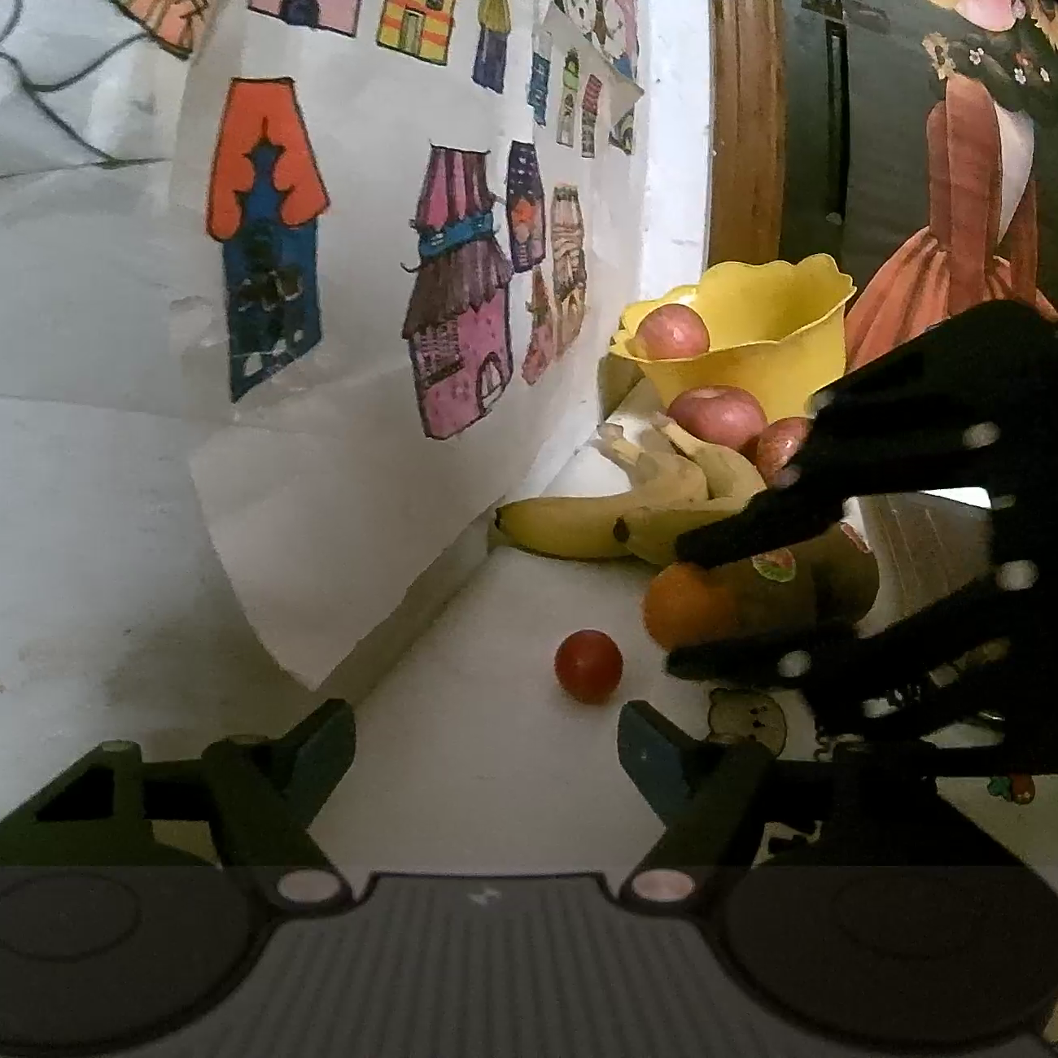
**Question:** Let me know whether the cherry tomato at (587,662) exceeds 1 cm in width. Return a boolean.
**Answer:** true

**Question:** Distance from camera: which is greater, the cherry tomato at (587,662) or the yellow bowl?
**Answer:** yellow bowl

